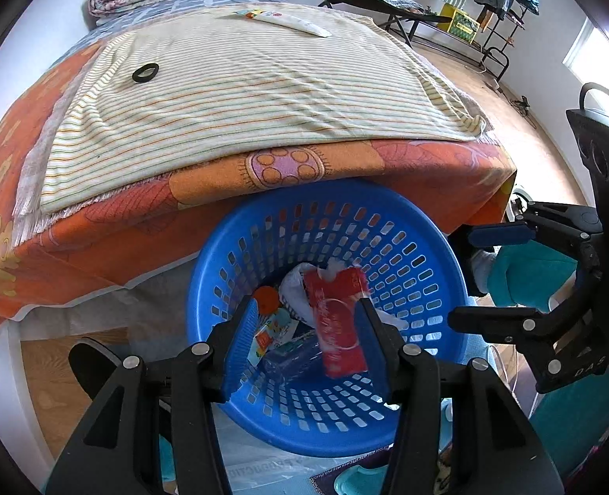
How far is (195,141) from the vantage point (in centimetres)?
15.1

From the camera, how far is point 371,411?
193 millimetres

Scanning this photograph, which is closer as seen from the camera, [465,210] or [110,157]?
[110,157]

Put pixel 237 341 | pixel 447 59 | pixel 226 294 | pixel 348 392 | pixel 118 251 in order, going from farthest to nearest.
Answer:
pixel 447 59
pixel 348 392
pixel 226 294
pixel 118 251
pixel 237 341

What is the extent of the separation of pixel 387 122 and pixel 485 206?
289 mm

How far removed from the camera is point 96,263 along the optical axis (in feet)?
0.59

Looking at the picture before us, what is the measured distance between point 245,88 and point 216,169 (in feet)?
0.32

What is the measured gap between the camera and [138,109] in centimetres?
15.3

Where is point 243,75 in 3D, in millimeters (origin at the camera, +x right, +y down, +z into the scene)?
(-59, -165, 185)

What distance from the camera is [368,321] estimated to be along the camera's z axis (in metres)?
0.10

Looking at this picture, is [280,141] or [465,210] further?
[465,210]

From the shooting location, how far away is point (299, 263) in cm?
38.3

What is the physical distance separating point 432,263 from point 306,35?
354 mm

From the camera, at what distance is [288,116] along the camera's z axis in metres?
0.17

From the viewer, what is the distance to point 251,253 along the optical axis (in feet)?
0.88

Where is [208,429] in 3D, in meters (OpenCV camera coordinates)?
(-0.024, 0.046, 0.045)

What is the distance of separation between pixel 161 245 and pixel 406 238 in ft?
0.84
